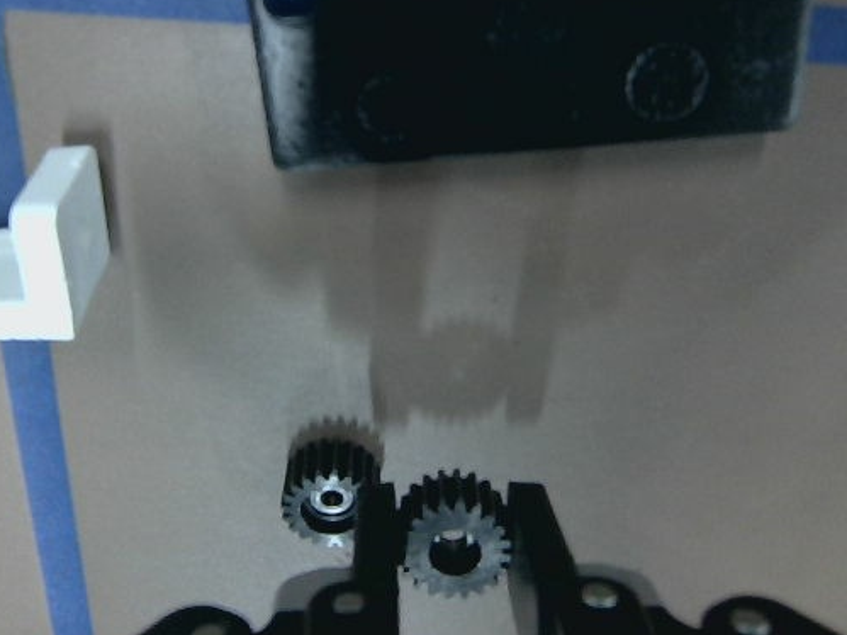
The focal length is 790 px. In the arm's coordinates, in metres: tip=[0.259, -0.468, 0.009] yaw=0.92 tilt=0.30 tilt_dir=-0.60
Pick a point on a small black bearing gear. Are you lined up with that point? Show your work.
Small black bearing gear: at (450, 547)
Going straight down, the gripper lands at: (450, 531)
Offset right in the picture ~ -0.002 m
Offset up in the picture ~ 0.007 m (as if seen from straight overhead; perspective puts the point's pixel below the landing spot)
Picture right, in the arm's axes = (cos(yaw), sin(yaw)) = (cos(0.92), sin(0.92)) = (0.606, 0.796)
Picture up, in the arm's axes = (-sin(yaw), cos(yaw)) = (-0.796, 0.606)
Move = offset right * picture right + offset up * picture up = -0.002 * (0.606, 0.796) + 0.007 * (-0.796, 0.606) = (-0.007, 0.003) m
Goal = tip + move = (0.259, -0.468) + (-0.007, 0.003) = (0.252, -0.465) m
Length of the move = sqrt((-0.007)**2 + 0.003**2) = 0.008 m
Lined up (within 0.02 m)? 0.008 < 0.02, so yes
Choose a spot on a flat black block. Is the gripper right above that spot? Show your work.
Flat black block: at (530, 17)
Going straight down, the gripper lands at: (450, 531)
Offset right in the picture ~ 0.011 m
Offset up in the picture ~ 0.100 m
Picture right, in the arm's axes = (cos(yaw), sin(yaw)) = (cos(0.92), sin(0.92)) = (0.606, 0.796)
Picture up, in the arm's axes = (-sin(yaw), cos(yaw)) = (-0.796, 0.606)
Move = offset right * picture right + offset up * picture up = 0.011 * (0.606, 0.796) + 0.100 * (-0.796, 0.606) = (-0.073, 0.069) m
Goal = tip + move = (0.259, -0.468) + (-0.073, 0.069) = (0.186, -0.399) m
Length of the move = sqrt((-0.073)**2 + 0.069**2) = 0.100 m
Lined up (within 0.02 m)? 0.100 >= 0.02, so no
